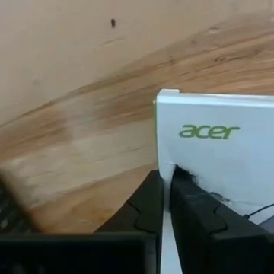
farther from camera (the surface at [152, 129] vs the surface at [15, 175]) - the surface at [15, 175]
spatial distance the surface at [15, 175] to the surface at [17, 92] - 2 inches
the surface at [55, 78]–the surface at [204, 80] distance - 3 inches
